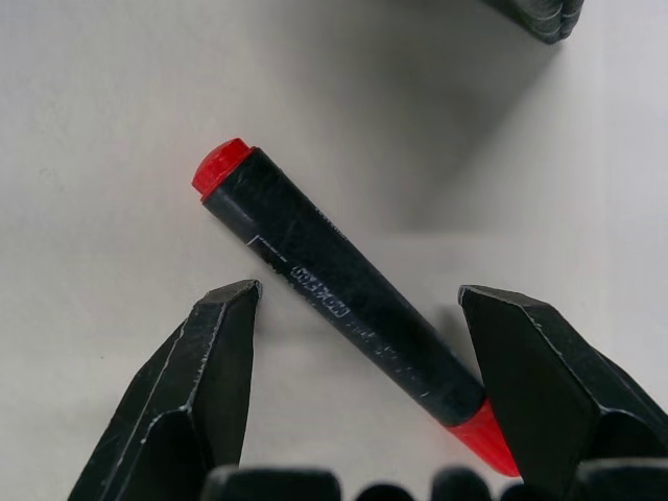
Operator: is pixel [477, 167] closer than 20 cm to the camera
Return JSON.
Robot: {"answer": true}
Operator: What distance separates pixel [519, 443] from the camera? I need it in centimeters. Return JSON.
Robot: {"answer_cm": 8}
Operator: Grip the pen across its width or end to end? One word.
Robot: Width
Operator: What's the range from the camera to the red marker at pixel [344, 293]? I need it in centimeters. Return JSON.
Robot: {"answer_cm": 10}
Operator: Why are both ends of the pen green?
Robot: They're red, not green.
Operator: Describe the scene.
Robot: A black marker with red ends lies diagonally on a plain, pale surface. Dark, worn gripper fingers reach in from the lower left and lower right. Part of another dark object shows at the top right.
